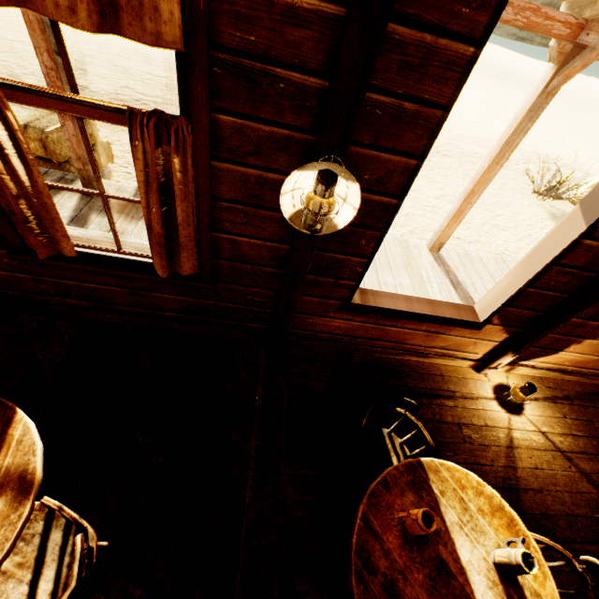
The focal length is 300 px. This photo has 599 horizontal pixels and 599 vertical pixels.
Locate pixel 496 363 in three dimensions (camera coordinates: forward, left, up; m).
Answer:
(3.18, -2.09, -0.68)

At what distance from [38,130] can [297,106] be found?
14.6 ft

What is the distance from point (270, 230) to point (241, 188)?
34 cm

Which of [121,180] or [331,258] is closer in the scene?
[331,258]

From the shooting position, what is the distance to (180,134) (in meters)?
1.60

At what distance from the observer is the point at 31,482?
4.49 feet

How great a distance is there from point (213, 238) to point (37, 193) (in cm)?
108

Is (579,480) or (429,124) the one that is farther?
(579,480)

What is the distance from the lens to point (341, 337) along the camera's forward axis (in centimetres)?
302

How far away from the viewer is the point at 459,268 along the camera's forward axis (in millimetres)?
4629

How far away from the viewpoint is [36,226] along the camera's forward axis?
201 centimetres

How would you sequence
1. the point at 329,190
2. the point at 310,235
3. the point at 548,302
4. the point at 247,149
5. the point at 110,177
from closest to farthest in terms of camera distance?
the point at 329,190 → the point at 247,149 → the point at 310,235 → the point at 548,302 → the point at 110,177

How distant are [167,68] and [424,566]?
1207 cm

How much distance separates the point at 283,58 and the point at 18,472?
2.25m

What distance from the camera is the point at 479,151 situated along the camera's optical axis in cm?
1017

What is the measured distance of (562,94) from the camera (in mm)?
25062

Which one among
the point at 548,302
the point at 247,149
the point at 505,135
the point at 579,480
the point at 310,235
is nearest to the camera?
the point at 247,149

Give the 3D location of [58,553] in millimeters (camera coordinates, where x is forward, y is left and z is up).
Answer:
(1477, 1188, -1253)

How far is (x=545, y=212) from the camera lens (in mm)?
7875

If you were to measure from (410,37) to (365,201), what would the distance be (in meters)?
0.78

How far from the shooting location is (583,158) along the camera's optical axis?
12.5 metres

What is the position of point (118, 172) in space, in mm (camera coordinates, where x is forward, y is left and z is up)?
(5121, 3097, 2168)

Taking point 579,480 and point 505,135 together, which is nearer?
point 579,480
